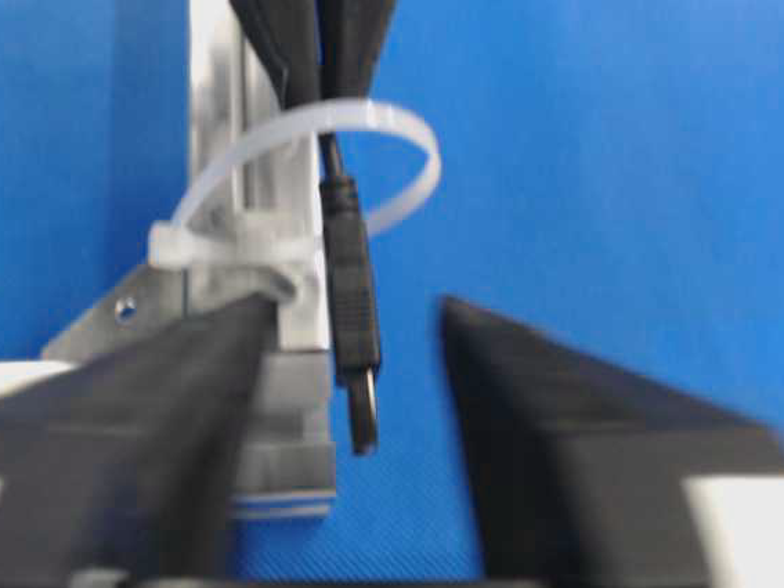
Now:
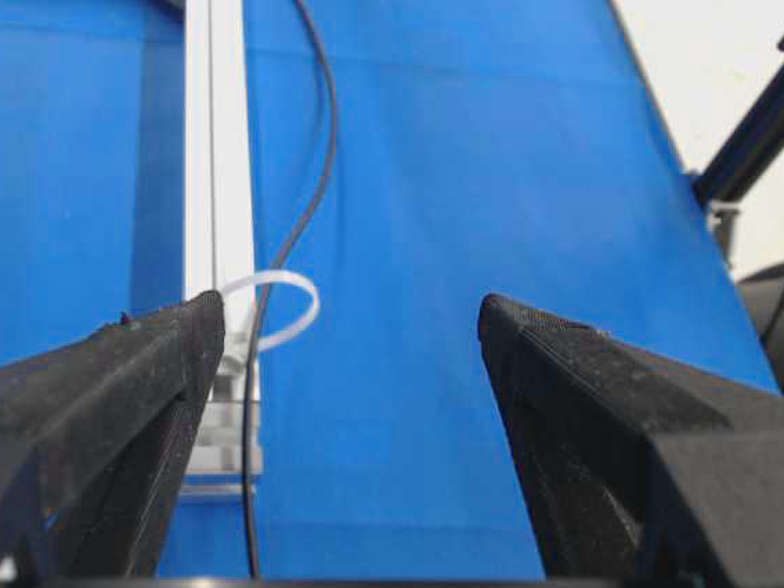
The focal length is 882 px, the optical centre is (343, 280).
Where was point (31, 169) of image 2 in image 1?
out of view
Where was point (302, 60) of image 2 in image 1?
out of view
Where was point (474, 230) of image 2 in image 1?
out of view
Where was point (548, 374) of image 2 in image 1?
on the gripper
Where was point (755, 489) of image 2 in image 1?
on the gripper
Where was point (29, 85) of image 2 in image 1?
out of view
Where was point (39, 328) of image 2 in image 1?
out of view
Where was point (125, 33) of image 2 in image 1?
out of view
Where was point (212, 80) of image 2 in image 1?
out of view
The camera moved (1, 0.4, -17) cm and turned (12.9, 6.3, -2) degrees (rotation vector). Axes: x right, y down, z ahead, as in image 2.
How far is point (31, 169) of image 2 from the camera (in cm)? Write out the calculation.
Same point in image 1: out of view, so can't triangulate
Depth ~ 42.7 cm
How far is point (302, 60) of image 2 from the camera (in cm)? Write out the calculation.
Same point in image 1: out of view, so can't triangulate
Depth ~ 52.5 cm
